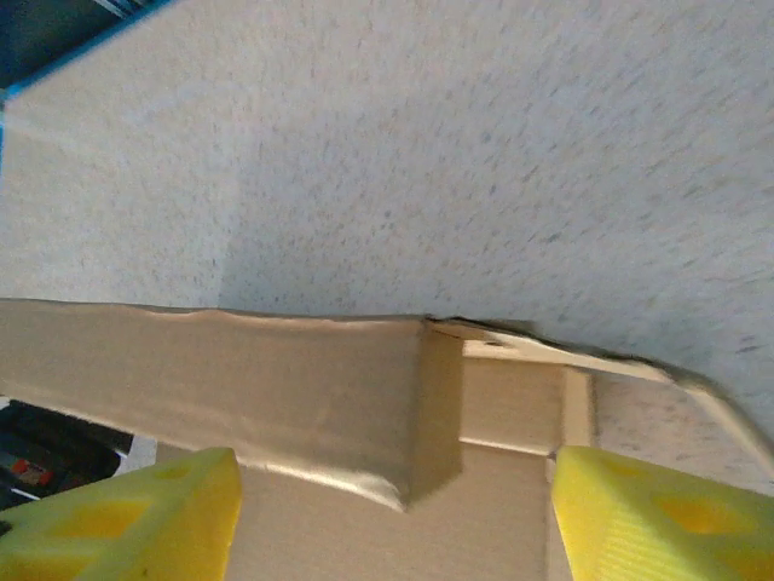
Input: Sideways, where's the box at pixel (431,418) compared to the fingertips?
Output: Right 0.010 metres
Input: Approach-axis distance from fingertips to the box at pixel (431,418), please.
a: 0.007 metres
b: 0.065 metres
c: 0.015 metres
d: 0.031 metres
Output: d
